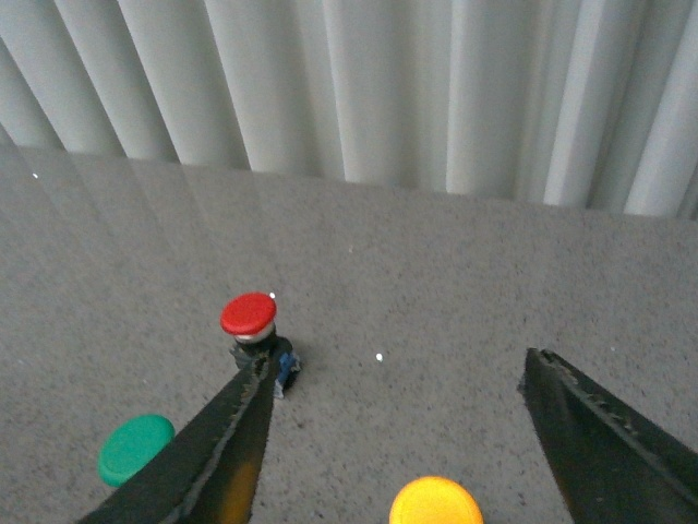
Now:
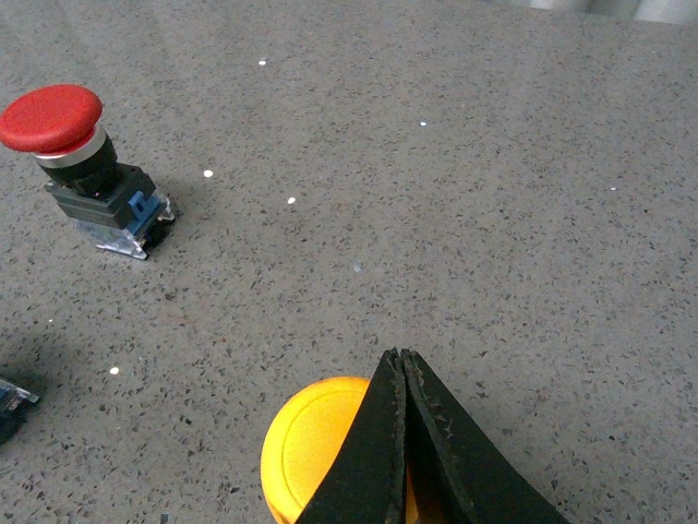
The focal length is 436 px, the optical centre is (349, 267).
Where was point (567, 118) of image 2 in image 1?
[575, 293]
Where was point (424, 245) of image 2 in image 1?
[475, 391]
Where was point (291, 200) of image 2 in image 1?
[379, 356]
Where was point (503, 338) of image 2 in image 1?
[536, 462]
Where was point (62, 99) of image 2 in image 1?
[255, 304]
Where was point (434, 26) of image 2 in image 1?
[473, 221]
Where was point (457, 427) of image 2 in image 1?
on the gripper
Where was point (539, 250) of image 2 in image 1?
hidden
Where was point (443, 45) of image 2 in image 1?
[480, 236]
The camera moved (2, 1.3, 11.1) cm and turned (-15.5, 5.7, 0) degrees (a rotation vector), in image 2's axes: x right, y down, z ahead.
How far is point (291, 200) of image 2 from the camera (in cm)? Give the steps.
In image 1: (379, 356)
Lens distortion: small
Corrected for the turn = (379, 356) rotated by (15.5, -5.7, 0) degrees = (335, 237)
Shift in x = 335 − 291 = 44 px
Pixels from centre = 335 − 349 = -14 px
Depth = (focal length × move right − pixels from centre × move ahead) ÷ shift = (436 × 2 − (-14) × 11.1) ÷ 44 = (872 − (-155.4)) ÷ 44 = 1027.4 ÷ 44 = 23.4 cm
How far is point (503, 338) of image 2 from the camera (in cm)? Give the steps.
In image 1: (536, 462)
Lens distortion: small
Corrected for the turn = (536, 462) rotated by (15.5, -5.7, 0) degrees = (475, 329)
Shift in x = 475 − 503 = -28 px
Pixels from centre = 475 − 349 = 126 px
Depth = (focal length × move right − pixels from centre × move ahead) ÷ shift = (436 × 2 − 126 × 11.1) ÷ (-28) = (872 − 1398.6) ÷ (-28) = -526.6 ÷ (-28) = 18.8 cm
